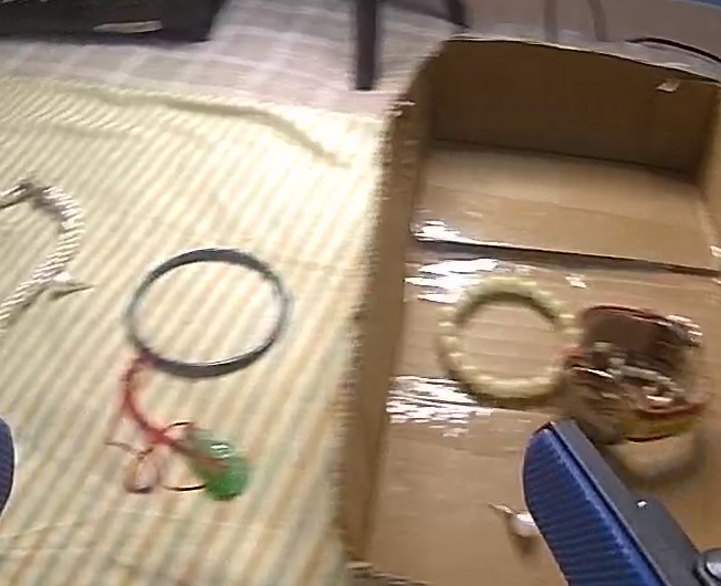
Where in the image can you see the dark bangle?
(209,315)

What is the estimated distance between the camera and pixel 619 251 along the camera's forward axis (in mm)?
308

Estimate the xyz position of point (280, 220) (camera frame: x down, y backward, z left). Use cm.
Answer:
(-3.5, -32.8, 3.9)

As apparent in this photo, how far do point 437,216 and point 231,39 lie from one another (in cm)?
22.6

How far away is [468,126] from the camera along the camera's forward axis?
1.154 feet

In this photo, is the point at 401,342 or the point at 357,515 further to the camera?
the point at 401,342

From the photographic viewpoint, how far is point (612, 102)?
0.331 meters

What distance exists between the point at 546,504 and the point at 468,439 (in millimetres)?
139

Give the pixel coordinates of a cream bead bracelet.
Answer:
(509, 341)

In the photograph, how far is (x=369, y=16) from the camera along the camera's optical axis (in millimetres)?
401

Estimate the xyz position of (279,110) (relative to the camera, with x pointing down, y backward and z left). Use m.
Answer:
(-0.103, -0.373, 0.045)

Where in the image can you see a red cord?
[220,469]

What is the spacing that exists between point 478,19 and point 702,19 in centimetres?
20.5

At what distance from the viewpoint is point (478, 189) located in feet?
1.096

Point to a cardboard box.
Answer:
(374, 341)

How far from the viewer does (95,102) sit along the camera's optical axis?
0.393 meters

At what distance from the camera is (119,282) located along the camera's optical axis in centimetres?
30.1

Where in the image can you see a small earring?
(520, 523)

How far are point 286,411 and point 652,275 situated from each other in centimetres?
17.8

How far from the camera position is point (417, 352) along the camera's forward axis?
0.274 meters

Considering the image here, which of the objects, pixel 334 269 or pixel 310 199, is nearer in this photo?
pixel 334 269

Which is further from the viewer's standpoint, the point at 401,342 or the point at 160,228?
the point at 160,228
